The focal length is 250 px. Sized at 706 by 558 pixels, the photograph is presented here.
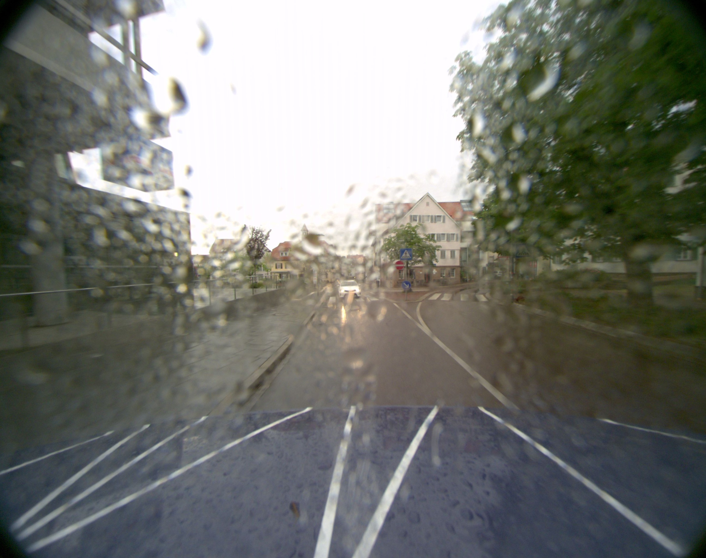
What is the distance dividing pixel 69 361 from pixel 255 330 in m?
3.89

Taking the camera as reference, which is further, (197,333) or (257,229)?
(257,229)

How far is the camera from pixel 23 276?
6553mm

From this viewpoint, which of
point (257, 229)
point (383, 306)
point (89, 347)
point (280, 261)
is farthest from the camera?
point (280, 261)

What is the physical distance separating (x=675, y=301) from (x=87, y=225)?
23898 mm

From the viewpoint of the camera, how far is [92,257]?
26.1 feet

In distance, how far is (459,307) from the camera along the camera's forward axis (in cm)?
1256

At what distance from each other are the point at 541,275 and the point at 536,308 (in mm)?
21532

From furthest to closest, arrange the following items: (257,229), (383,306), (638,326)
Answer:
(257,229) > (383,306) > (638,326)

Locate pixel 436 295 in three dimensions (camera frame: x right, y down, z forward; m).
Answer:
(6.49, 1.08, 19.70)

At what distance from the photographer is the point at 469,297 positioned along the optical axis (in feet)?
57.1

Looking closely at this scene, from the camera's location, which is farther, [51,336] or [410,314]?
[410,314]

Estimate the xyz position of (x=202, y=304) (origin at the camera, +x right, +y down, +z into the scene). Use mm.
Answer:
(-6087, 898, 9920)

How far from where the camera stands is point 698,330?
194 inches

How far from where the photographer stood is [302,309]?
1362 centimetres

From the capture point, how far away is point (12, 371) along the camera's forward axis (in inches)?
146

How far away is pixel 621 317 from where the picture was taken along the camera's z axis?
23.8ft

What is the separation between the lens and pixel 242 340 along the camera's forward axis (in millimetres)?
6546

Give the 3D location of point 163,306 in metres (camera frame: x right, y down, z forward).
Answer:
(-7.24, 0.94, 9.39)

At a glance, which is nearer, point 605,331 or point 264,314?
point 605,331

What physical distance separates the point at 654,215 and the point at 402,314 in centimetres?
772

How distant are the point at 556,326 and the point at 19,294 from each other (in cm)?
1541

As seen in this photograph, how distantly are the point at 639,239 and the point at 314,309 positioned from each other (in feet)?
43.2
